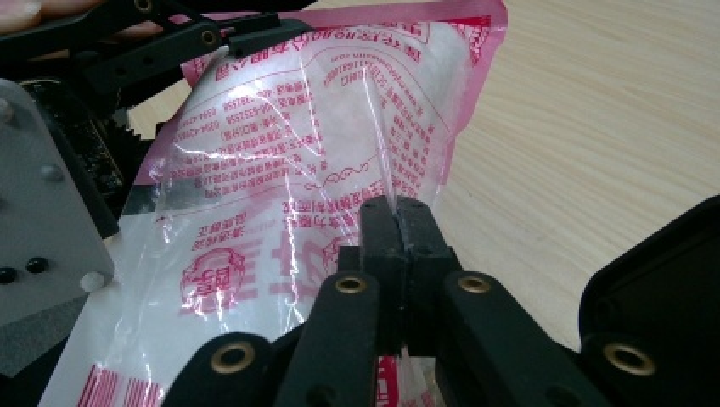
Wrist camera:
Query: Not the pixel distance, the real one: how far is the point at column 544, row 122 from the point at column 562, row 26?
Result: approx. 5.4 in
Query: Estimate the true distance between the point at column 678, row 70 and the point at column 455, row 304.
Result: approx. 14.1 in
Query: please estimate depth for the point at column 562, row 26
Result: approx. 14.2 in
